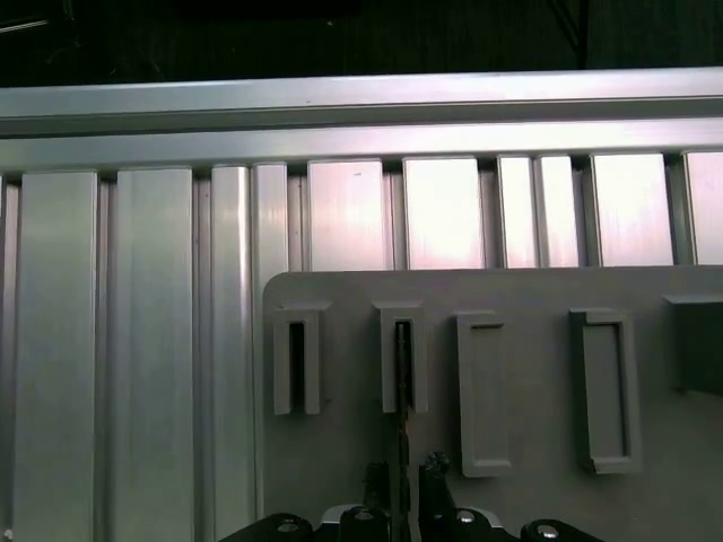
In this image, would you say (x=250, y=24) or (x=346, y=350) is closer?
(x=346, y=350)

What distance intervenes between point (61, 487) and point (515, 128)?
0.233m

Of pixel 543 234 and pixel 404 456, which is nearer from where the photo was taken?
pixel 404 456

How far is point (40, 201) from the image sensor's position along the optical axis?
180 mm

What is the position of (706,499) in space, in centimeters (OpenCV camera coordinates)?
(13.5, 8.7, 17.3)

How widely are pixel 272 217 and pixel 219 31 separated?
1.014 metres

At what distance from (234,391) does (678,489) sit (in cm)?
17.8

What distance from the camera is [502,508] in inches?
6.70

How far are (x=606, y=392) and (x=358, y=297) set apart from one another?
0.099 meters

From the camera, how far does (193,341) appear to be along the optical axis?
17.8cm

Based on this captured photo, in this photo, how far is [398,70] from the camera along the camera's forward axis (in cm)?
100.6

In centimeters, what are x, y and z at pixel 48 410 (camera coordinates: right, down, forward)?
(-12.3, 5.3, 17.5)

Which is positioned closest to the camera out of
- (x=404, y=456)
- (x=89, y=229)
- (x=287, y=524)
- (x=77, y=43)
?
(x=287, y=524)

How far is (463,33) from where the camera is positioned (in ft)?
3.346

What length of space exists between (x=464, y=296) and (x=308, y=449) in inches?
3.31

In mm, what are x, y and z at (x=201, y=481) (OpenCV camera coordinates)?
(-62, 81, 175)

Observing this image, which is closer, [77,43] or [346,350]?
[346,350]

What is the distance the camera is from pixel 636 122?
0.190 m

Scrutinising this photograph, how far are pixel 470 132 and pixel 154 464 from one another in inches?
7.28

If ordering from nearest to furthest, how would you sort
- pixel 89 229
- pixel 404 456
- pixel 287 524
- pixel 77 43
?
pixel 287 524 < pixel 404 456 < pixel 89 229 < pixel 77 43

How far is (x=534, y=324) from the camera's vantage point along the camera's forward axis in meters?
0.174

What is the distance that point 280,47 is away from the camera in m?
1.001

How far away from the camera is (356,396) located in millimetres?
171
